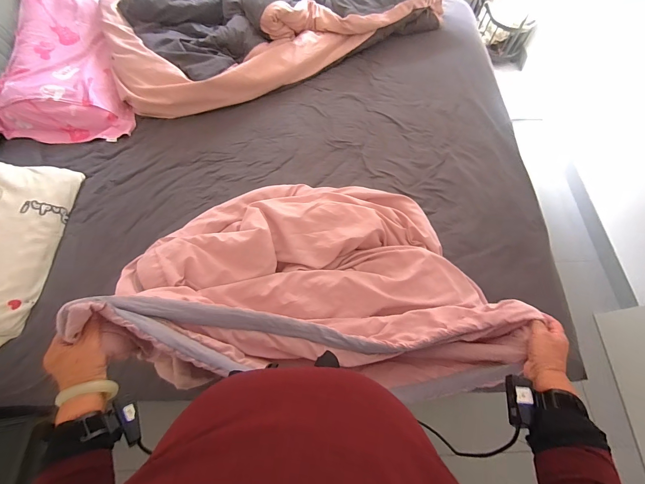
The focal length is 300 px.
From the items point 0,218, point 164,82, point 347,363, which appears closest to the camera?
point 347,363

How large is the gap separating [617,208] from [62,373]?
2.195 m

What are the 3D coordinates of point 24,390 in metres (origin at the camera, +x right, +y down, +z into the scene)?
(-0.867, 0.430, 0.880)

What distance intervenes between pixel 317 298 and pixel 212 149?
71.5cm

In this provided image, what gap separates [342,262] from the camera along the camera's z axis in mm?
898

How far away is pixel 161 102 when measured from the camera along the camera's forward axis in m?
1.134

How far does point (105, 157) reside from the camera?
3.654 feet

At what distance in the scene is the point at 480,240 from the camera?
100.1cm

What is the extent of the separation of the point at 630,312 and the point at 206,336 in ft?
6.245

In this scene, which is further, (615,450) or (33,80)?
(615,450)

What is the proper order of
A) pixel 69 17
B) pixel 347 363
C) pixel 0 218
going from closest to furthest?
pixel 347 363, pixel 0 218, pixel 69 17

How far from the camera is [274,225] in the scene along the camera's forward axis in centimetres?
86.5

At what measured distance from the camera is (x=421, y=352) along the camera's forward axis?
2.350ft

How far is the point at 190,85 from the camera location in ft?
3.707

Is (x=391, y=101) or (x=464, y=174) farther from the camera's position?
(x=391, y=101)

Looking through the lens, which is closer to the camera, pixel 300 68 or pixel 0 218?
pixel 0 218

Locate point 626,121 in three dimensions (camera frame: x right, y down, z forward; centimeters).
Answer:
(161.3, -63.6, 160.6)

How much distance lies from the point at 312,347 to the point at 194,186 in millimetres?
723

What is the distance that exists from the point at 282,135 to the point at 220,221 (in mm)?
482

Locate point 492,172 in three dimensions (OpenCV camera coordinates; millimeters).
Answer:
(601, -248, 1073)

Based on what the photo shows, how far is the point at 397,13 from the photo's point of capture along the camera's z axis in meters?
1.280

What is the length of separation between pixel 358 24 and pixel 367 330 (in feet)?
4.007

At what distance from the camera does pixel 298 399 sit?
0.299 meters
